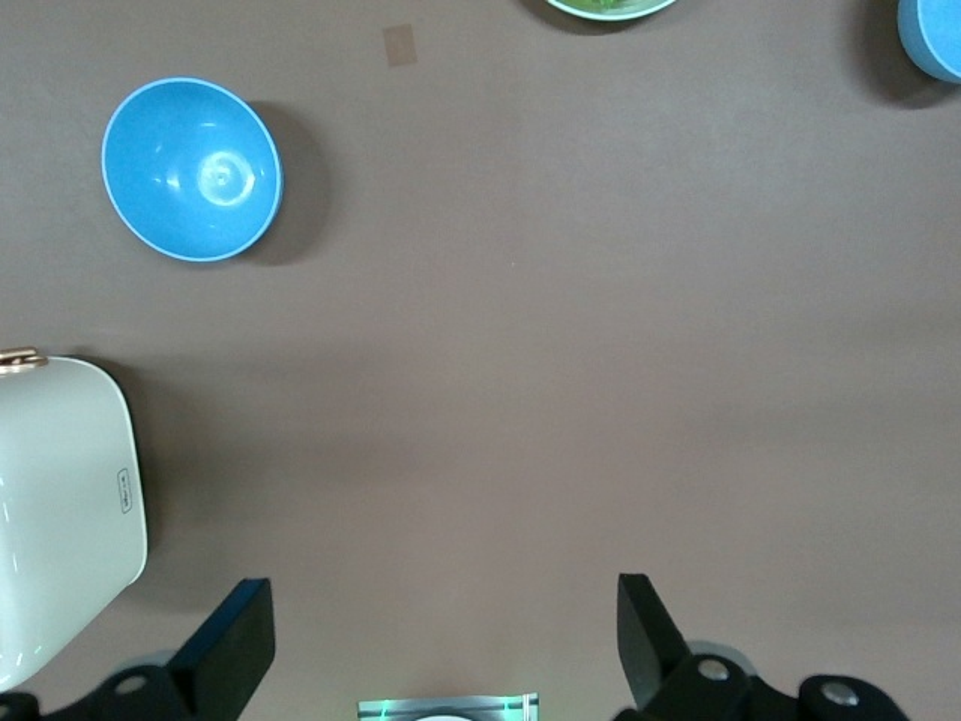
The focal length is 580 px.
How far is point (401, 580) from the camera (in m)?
0.586
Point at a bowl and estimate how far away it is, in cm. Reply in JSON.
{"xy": [191, 158], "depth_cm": 47.8}
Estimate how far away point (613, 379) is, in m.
0.543
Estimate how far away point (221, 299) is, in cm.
51.7
